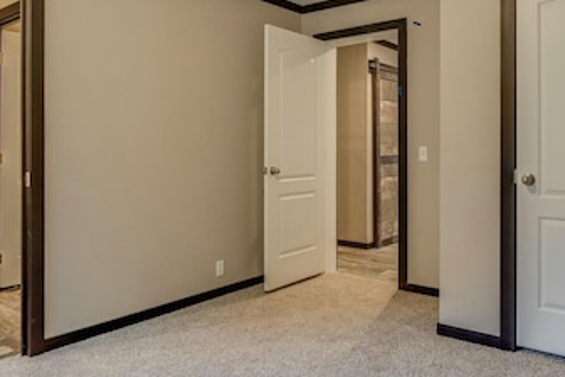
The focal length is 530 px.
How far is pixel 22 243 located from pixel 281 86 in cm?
215

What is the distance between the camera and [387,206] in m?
6.33

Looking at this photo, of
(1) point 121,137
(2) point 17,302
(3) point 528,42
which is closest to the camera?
(3) point 528,42

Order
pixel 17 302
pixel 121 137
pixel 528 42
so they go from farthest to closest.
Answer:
pixel 17 302 → pixel 121 137 → pixel 528 42

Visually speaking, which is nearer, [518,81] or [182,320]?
[518,81]

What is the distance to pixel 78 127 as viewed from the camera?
3160 millimetres

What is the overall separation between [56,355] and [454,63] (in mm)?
2770

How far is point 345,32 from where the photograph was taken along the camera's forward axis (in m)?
4.46

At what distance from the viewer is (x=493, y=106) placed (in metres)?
2.90

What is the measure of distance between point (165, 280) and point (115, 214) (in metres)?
0.62

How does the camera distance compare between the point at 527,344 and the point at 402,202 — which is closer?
the point at 527,344

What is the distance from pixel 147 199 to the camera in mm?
3569

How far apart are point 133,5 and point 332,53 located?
1.93 metres

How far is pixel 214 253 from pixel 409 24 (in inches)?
91.5

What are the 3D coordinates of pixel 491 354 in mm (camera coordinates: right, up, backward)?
(1143, -897, -2887)

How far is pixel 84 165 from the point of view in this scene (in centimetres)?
321

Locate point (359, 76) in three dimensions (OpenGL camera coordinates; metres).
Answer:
(0.89, 1.29, -6.01)

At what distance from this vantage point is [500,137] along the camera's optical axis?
9.44ft

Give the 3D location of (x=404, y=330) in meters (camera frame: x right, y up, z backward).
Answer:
(0.76, -0.87, -3.29)

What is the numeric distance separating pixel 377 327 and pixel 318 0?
280 centimetres

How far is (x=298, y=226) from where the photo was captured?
4.44 m

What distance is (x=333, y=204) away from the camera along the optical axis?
4846 millimetres

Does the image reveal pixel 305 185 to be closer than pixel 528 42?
No
